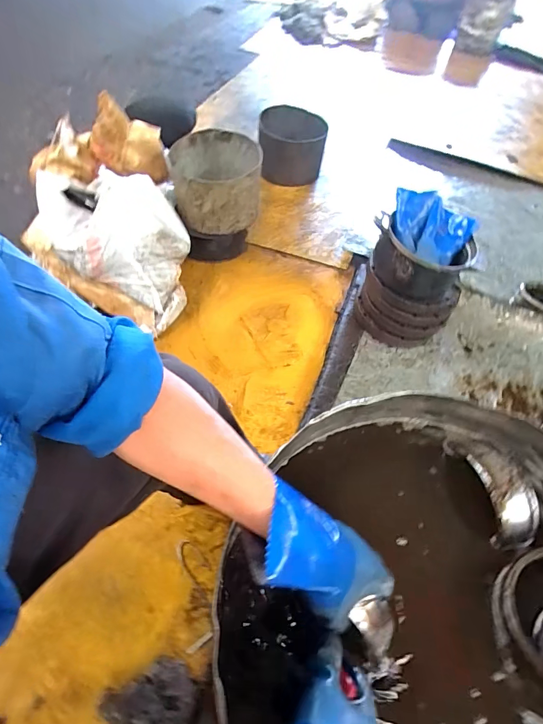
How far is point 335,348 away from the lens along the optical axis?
110.3cm

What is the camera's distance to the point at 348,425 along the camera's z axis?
60.8 cm

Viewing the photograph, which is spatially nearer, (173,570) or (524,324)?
(173,570)

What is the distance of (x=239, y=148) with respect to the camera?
1204mm

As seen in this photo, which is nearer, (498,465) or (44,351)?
(44,351)

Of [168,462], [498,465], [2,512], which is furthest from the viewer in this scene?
[498,465]

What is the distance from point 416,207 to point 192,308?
657mm

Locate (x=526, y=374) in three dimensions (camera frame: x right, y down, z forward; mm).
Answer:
(701, 43, 1120)

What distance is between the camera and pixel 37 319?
258mm

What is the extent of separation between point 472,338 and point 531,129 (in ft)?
4.284

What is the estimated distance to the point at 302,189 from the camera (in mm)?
1469

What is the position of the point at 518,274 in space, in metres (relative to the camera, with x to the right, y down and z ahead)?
(0.822, -0.284, 1.378)

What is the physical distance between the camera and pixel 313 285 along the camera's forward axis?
1.249 meters

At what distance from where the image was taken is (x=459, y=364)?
111.6 centimetres

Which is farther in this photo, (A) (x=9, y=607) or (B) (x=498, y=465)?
(B) (x=498, y=465)

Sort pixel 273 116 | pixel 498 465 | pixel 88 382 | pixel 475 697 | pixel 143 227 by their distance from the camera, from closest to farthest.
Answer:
1. pixel 88 382
2. pixel 475 697
3. pixel 498 465
4. pixel 143 227
5. pixel 273 116

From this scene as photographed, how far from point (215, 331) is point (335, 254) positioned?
51.2 centimetres

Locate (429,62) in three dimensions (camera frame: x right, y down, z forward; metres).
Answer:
(0.753, -1.443, 2.038)

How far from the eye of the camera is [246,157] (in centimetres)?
122.2

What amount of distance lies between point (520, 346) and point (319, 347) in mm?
575

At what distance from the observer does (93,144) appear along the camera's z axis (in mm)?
1052

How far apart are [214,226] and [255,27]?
1548 millimetres

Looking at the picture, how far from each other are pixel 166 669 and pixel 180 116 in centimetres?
151.6
